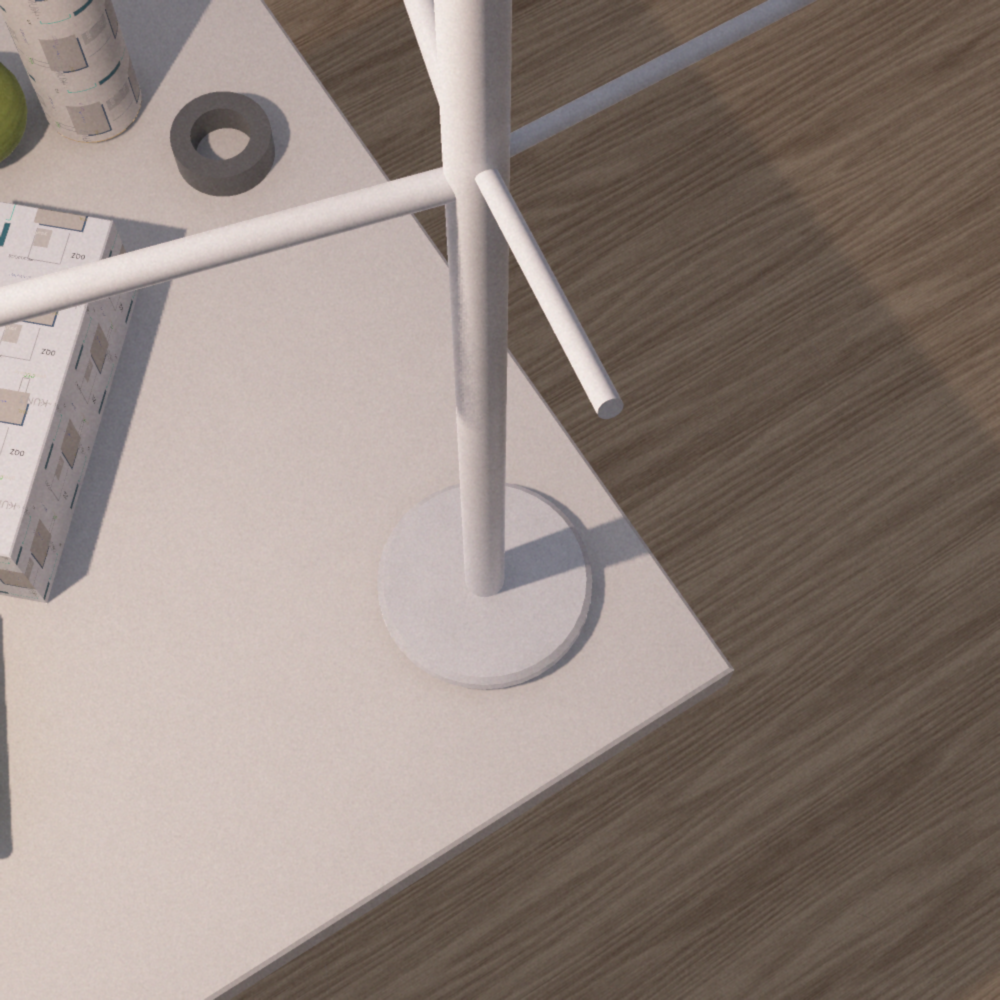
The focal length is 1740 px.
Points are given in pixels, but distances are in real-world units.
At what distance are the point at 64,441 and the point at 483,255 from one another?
0.372m

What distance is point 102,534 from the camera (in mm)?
860

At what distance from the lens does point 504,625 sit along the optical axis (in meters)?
0.829

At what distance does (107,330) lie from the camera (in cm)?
86.6

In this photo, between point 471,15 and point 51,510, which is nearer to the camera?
point 471,15

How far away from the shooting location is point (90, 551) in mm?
857

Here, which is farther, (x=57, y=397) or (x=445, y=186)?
(x=57, y=397)

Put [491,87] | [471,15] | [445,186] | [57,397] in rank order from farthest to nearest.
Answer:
[57,397]
[445,186]
[491,87]
[471,15]

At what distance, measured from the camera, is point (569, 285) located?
1.870 m

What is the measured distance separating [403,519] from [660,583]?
0.426ft

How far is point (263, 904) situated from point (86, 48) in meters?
0.428

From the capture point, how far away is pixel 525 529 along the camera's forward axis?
847mm

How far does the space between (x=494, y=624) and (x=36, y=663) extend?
8.72 inches

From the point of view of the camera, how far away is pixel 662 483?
1.789 meters

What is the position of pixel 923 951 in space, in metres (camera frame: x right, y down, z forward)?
(0.395, 0.421, 1.621)

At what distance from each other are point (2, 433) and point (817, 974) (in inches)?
42.28

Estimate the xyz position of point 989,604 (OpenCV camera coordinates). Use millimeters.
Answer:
(491, 105, 1742)

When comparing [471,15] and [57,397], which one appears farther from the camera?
[57,397]

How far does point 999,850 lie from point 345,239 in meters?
1.036

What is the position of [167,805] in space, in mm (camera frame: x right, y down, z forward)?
(-155, 143, 812)

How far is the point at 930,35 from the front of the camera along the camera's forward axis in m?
1.987

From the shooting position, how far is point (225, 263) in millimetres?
483

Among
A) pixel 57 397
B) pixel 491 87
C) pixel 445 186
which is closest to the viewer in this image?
pixel 491 87
